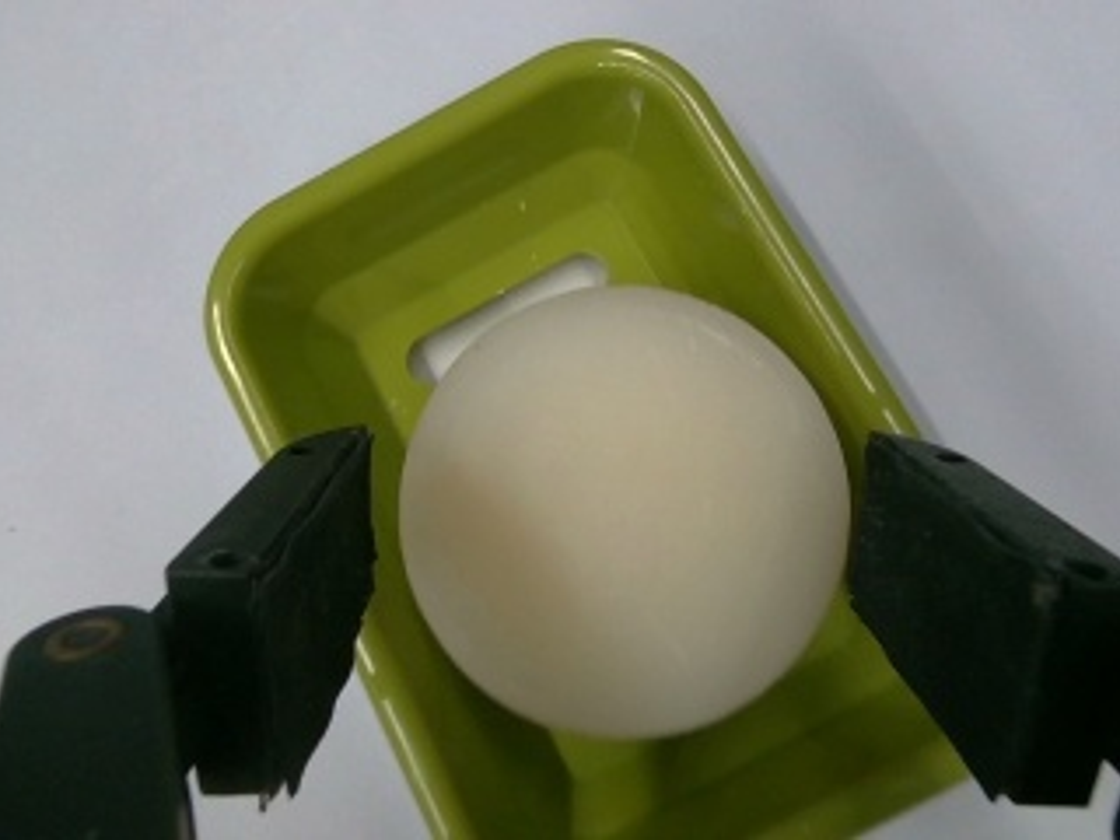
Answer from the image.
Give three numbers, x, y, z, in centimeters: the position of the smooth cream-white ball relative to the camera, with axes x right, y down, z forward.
1.2, 1.2, 10.5
